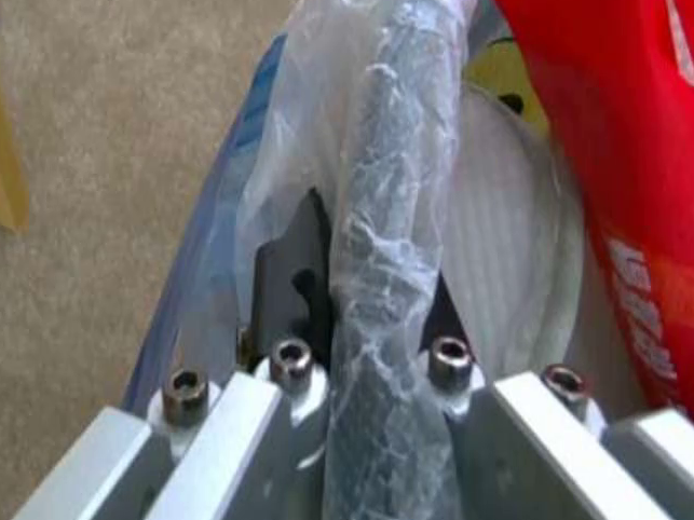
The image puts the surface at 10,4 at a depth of sixty centimetres.
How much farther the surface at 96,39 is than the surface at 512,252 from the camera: forty-eight centimetres.
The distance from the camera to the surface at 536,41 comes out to twelve centimetres.
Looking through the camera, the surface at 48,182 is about fifty-one centimetres away.
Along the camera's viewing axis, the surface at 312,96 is twelve centimetres out.
